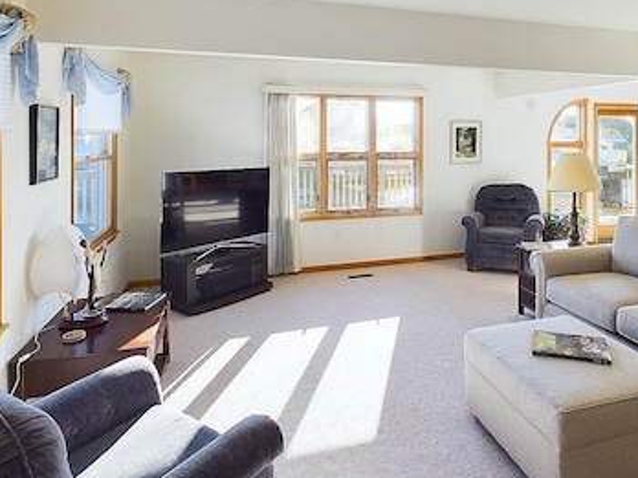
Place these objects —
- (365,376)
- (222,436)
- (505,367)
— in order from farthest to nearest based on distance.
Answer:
(365,376), (505,367), (222,436)

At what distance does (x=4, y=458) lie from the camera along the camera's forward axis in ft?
3.76

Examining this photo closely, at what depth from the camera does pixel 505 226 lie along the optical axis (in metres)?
6.91

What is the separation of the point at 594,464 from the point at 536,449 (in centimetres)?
23

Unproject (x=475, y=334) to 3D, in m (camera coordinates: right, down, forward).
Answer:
(0.85, 0.51, 2.85)

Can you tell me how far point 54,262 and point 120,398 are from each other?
1296mm

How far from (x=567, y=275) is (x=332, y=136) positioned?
371 cm

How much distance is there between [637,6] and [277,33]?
2.46m

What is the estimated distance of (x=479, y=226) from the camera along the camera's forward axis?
6.61m

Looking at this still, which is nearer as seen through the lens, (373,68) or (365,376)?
(365,376)

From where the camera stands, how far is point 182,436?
6.49ft

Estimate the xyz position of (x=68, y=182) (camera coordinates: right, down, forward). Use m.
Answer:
(-1.69, -0.38, 4.11)

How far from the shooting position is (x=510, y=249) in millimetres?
6332

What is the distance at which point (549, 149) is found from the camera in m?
7.49

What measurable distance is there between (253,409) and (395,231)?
4275 millimetres

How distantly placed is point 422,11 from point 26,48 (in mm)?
2430

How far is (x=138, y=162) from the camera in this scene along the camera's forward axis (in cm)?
625

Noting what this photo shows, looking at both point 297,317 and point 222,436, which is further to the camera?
point 297,317

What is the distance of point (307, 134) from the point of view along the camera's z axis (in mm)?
6783

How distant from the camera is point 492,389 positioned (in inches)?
101

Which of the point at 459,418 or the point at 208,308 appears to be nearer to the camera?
the point at 459,418

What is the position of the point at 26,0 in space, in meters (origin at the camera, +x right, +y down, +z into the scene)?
(-1.58, -1.31, 3.37)

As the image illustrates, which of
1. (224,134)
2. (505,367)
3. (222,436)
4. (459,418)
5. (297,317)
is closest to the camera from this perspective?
(222,436)
